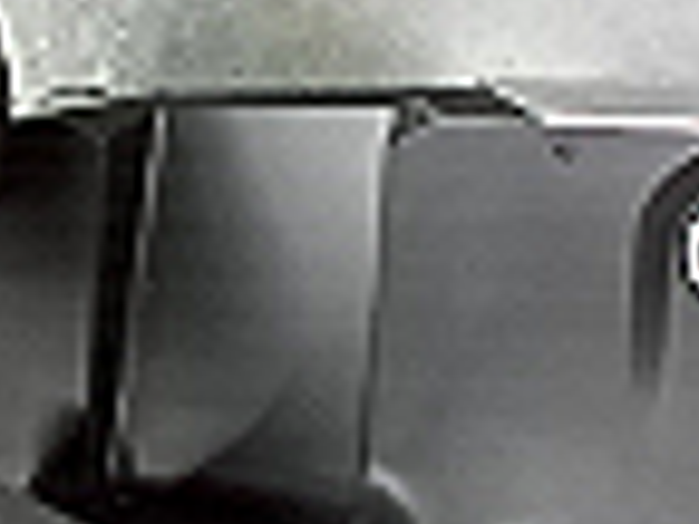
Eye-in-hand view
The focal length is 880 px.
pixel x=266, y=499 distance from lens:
52.5 cm.
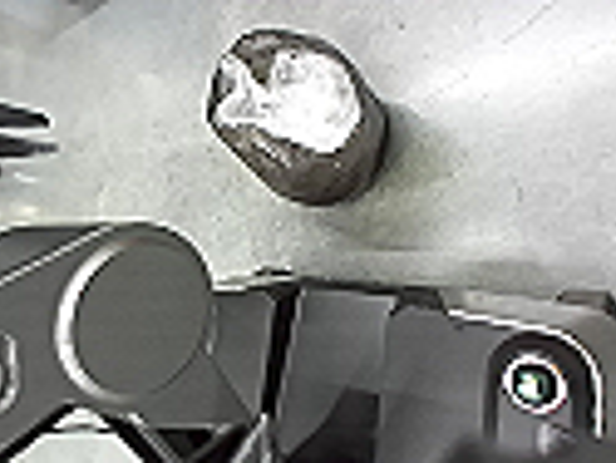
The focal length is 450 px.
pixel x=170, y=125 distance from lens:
131.9 cm.
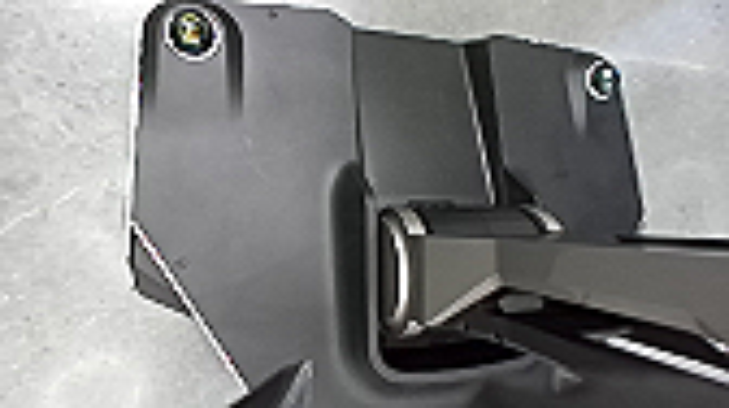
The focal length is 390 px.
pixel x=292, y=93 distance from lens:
43.1 cm.
